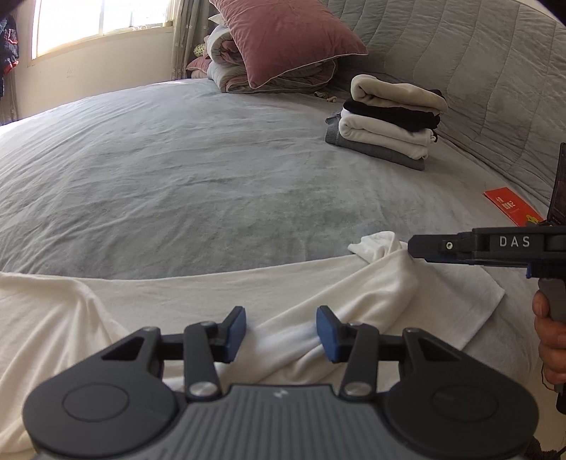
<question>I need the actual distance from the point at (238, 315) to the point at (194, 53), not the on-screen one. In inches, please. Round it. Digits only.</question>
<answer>96</answer>
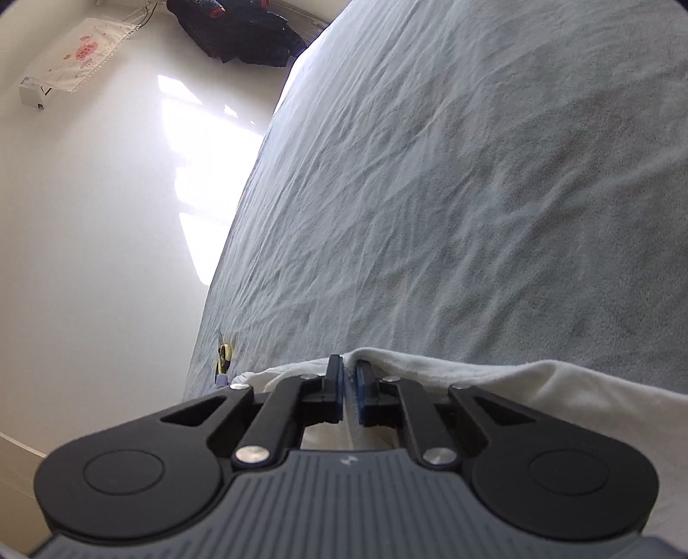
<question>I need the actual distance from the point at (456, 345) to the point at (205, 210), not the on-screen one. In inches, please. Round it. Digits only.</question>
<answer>72</answer>
